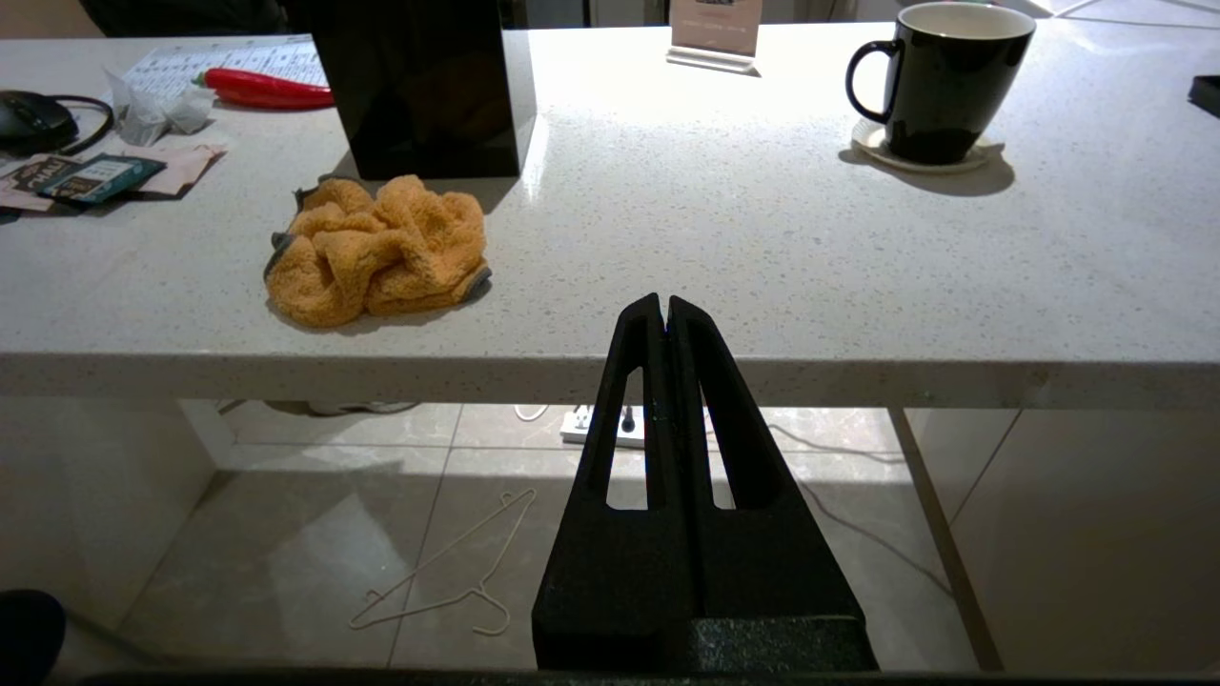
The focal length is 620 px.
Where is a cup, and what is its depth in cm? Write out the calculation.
Location: (939, 81)
Endpoints: (874, 41), (1001, 105)
Size in pixels = sqrt((1001 - 874)**2 + (105 - 41)**2) = 142 px
Physical size ~ 10.5 cm
Depth = focal length * physical size / size in pixels = 620 * 10.5 / 142 = 45.8 cm
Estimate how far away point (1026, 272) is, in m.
0.387
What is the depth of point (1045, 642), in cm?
97.1
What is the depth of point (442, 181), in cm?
49.7
